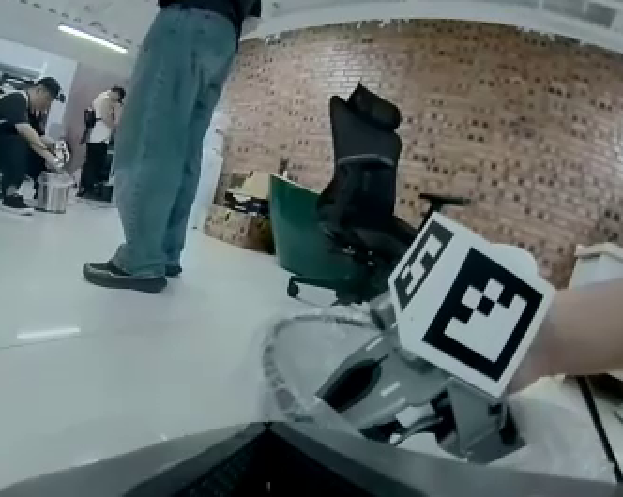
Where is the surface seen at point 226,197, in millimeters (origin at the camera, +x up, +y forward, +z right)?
(493, 2603, -794)

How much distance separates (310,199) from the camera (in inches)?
72.66

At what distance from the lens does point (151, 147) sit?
0.77 m

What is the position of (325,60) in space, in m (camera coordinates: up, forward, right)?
(1.852, 2.618, 0.177)

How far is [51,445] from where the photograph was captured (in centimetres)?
22.2

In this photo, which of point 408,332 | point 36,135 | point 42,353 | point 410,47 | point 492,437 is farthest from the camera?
point 410,47

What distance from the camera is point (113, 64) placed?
4.00 m

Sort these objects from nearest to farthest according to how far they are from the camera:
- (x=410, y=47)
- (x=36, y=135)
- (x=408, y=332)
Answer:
1. (x=408, y=332)
2. (x=36, y=135)
3. (x=410, y=47)

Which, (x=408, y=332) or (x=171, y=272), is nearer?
(x=408, y=332)

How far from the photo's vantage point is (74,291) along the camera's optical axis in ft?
2.18

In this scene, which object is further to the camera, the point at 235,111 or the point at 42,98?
the point at 235,111

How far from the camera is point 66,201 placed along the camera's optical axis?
71.07 inches

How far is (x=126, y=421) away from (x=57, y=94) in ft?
8.12

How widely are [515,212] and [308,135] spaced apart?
1.84 metres

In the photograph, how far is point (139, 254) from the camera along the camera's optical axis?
2.613 feet

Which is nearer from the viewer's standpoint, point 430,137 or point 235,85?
point 430,137

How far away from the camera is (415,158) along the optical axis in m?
2.20

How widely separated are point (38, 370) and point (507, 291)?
63.9 centimetres

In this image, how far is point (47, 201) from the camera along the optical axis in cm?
163.9

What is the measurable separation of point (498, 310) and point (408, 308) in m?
0.05

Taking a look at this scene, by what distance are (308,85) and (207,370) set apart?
113.08 inches

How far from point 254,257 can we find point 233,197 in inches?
29.79

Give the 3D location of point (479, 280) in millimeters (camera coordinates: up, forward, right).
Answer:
(-14, 130, 82)
